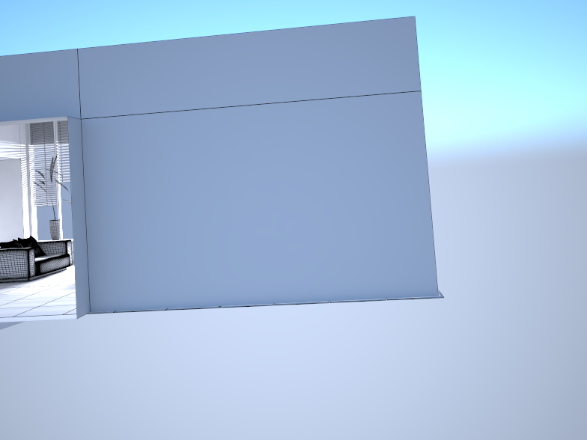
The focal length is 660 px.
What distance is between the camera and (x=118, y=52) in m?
7.44

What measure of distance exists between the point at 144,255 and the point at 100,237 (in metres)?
0.56

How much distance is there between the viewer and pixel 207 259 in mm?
7488

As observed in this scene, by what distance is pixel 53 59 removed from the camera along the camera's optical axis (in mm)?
7522

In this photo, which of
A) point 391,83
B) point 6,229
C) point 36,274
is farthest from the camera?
point 6,229

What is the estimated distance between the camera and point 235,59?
7320 millimetres

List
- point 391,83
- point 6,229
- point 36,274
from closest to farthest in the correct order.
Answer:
point 391,83 < point 36,274 < point 6,229

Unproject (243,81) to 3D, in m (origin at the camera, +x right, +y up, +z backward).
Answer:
(-0.56, 1.56, -7.33)

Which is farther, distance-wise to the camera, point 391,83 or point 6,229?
point 6,229

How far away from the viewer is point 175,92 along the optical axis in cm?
741

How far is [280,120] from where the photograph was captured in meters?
7.31

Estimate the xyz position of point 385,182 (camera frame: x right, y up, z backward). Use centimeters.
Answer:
(101, 41, -725)

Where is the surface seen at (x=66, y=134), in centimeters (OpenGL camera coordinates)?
(-493, 184, -1408)

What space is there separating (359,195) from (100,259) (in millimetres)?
3039

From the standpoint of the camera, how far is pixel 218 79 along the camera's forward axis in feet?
24.1

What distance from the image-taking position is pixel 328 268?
7367mm

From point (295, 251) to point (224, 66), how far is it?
2.23 meters

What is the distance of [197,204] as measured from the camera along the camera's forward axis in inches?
294

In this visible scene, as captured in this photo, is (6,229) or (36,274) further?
(6,229)

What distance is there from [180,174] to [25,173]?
7914 mm

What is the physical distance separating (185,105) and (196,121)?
232 millimetres

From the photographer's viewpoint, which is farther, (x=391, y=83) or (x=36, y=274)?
(x=36, y=274)

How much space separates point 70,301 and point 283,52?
4169 mm
